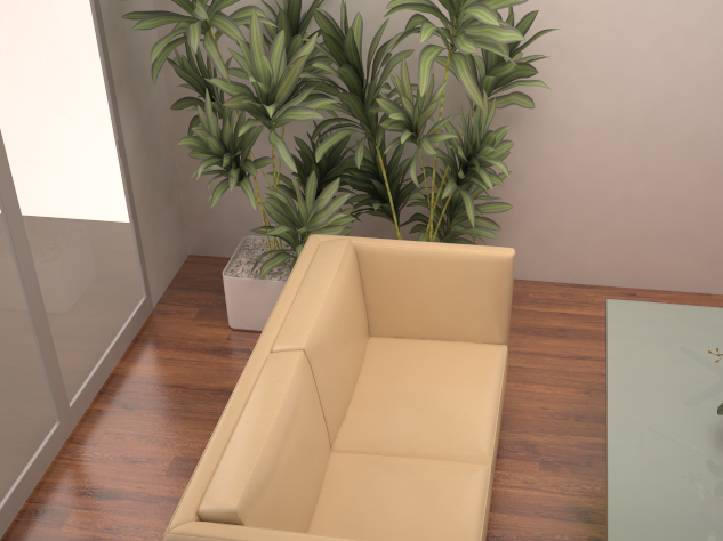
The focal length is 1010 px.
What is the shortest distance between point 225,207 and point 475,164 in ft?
5.49

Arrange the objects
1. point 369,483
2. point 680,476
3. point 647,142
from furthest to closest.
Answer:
1. point 647,142
2. point 369,483
3. point 680,476

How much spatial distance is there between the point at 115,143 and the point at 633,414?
2.62 meters

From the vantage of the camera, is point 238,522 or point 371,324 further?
point 371,324

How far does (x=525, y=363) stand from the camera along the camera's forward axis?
4.76 metres

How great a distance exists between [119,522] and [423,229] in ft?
6.44

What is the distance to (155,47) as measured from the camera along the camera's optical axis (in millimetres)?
4236

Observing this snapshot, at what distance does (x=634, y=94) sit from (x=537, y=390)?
57.8 inches

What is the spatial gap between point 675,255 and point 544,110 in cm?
103

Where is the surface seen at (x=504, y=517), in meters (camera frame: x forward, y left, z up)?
(3.88, -0.56, -0.97)

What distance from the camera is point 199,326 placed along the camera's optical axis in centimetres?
510

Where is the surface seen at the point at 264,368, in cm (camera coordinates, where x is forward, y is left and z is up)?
(340, 33, -33)

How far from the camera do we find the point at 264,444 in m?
3.02

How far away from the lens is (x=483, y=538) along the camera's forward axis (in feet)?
10.7

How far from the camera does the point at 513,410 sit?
4.45 meters

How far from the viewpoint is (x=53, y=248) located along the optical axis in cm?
415

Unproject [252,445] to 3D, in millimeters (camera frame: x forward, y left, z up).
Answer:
(3022, 329, -531)

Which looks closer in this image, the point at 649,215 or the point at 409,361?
the point at 409,361

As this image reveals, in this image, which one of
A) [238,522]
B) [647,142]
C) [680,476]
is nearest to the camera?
[238,522]

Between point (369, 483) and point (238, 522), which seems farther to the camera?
point (369, 483)

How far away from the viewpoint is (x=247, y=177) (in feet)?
15.0

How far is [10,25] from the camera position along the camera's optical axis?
3.75 m

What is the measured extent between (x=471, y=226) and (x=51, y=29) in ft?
6.78
